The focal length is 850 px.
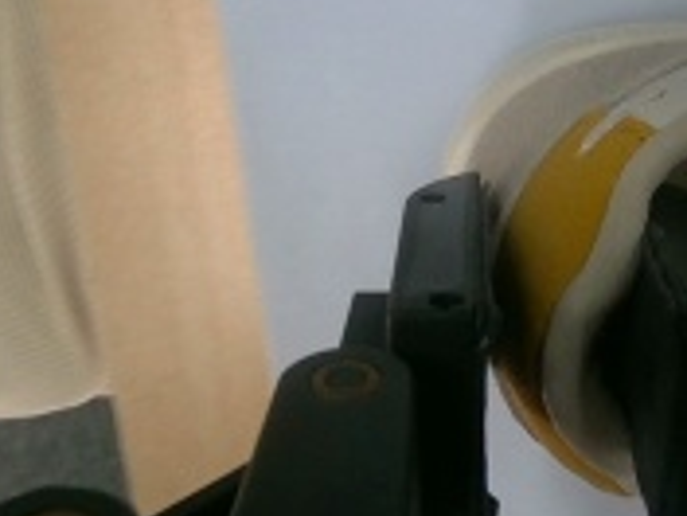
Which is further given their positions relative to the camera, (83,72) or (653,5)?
(83,72)

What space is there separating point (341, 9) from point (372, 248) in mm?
45

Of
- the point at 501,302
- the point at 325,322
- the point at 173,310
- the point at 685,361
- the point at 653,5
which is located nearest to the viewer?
the point at 685,361

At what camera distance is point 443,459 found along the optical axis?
81mm

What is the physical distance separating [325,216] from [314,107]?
0.82 inches

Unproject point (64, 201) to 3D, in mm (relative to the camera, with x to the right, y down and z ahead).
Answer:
(-79, -17, 257)

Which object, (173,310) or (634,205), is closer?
(634,205)

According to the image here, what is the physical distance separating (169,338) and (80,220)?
32 mm

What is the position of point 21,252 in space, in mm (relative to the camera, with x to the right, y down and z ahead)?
(-93, -2, 264)

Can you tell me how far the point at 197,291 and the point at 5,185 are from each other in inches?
3.73

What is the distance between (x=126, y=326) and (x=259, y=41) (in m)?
0.077

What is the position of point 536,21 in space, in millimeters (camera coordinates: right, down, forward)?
(34, -42, 145)

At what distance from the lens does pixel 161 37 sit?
0.581ft

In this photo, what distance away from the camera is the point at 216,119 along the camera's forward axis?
0.177 metres

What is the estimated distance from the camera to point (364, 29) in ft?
0.498

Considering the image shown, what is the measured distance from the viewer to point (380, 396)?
0.072m

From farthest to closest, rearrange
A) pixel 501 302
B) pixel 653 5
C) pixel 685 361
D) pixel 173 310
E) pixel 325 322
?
pixel 173 310 → pixel 325 322 → pixel 653 5 → pixel 501 302 → pixel 685 361

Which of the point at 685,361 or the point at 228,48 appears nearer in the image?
the point at 685,361

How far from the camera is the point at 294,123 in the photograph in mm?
159

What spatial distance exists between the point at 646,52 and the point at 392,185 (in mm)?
54

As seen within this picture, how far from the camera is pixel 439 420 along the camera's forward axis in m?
0.080

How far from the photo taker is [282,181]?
0.536 feet

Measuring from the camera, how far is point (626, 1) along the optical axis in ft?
0.463
